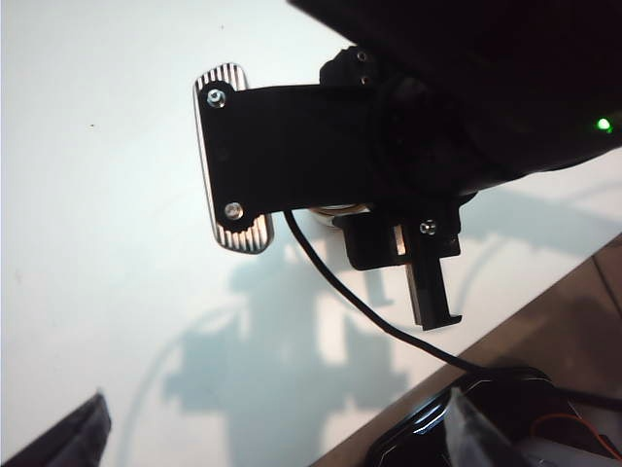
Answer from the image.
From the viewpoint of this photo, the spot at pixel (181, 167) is 428 millimetres away.
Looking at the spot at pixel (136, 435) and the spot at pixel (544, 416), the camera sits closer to the spot at pixel (136, 435).
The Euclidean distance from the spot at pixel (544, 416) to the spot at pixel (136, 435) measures 850 millimetres.
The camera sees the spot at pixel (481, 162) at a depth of 154 millimetres.
